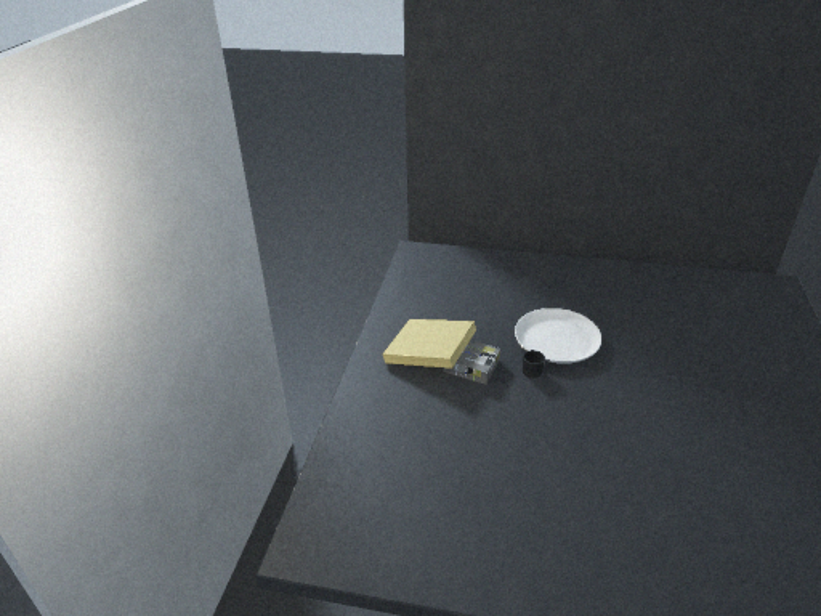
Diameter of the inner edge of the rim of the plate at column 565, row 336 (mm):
146
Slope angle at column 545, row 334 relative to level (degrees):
0
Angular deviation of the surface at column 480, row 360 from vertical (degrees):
89
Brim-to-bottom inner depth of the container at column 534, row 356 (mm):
29
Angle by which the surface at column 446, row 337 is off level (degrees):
15
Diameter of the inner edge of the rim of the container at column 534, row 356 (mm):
32
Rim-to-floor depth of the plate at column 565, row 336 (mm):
13
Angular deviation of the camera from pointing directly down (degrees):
54
